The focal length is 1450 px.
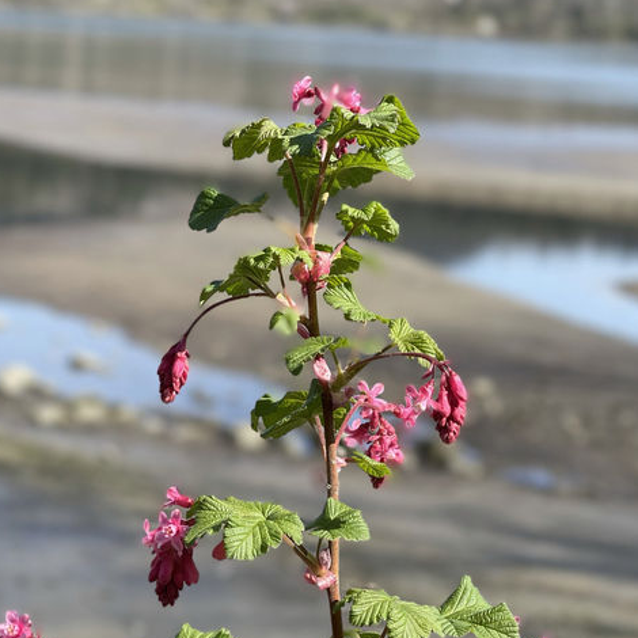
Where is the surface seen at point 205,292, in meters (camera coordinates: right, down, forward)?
(-0.16, -0.04, 2.04)

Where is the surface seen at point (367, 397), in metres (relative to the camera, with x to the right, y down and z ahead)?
(0.07, 0.12, 2.14)

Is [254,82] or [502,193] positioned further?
[254,82]

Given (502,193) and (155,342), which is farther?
(502,193)

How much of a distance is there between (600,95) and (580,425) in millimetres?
64581

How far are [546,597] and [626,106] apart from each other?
6347cm

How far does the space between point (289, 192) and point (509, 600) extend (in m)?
9.26

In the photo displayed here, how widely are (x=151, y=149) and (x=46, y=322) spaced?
22005 millimetres

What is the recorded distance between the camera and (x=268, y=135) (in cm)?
205

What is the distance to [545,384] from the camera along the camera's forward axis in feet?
62.8

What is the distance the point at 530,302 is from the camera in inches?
948

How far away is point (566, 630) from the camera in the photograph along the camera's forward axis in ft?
34.3

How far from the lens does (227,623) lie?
1003 cm

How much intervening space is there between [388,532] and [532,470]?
3.58 meters

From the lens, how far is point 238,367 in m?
18.6

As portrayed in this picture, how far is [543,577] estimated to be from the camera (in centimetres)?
1177

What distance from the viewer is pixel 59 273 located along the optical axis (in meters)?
23.8

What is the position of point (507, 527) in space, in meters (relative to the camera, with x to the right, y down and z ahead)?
(1.75, 1.94, 13.46)

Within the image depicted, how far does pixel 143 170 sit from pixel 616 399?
21.6 meters

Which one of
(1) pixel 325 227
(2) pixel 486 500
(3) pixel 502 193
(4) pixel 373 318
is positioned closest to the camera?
(4) pixel 373 318

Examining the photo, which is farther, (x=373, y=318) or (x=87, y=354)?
(x=87, y=354)

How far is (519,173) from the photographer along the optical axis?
4188 cm

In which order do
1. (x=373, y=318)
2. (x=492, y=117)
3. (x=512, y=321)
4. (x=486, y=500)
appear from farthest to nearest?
(x=492, y=117), (x=512, y=321), (x=486, y=500), (x=373, y=318)
